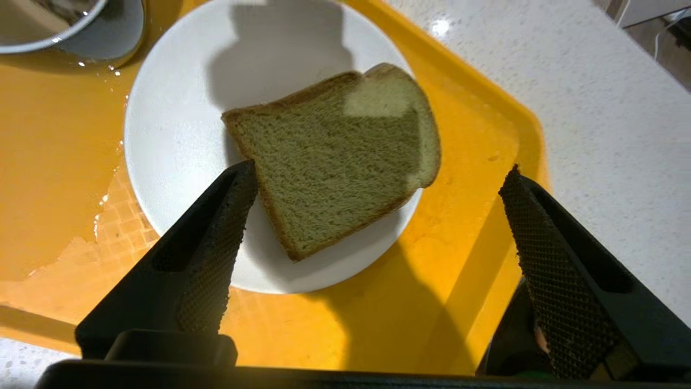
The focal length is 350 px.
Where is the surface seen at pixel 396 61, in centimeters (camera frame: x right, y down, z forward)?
(3.4, -9.2, 23.6)

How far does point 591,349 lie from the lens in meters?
0.075

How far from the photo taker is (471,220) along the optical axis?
29.4 centimetres

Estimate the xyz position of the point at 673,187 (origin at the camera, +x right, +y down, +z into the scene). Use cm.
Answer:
(33.4, -0.9, 34.8)

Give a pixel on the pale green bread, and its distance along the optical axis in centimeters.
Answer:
(334, 161), 21.0 centimeters

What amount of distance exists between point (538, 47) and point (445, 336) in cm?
25.3

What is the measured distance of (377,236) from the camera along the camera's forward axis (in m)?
0.247

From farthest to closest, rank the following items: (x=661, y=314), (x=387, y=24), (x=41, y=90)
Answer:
(x=387, y=24) → (x=41, y=90) → (x=661, y=314)

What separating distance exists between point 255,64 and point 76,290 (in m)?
0.176

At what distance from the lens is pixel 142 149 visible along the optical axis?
0.646 ft

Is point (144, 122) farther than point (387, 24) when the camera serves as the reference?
No

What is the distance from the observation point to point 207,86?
0.205 meters

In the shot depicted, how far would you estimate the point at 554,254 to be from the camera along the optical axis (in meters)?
0.092

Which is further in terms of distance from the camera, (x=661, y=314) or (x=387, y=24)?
(x=387, y=24)

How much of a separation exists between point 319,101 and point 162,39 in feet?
0.305

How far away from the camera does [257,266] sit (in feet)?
0.739

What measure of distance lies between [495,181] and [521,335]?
14.6 centimetres

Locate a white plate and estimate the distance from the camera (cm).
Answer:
(172, 135), 20.3 cm

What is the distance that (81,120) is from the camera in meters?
0.198
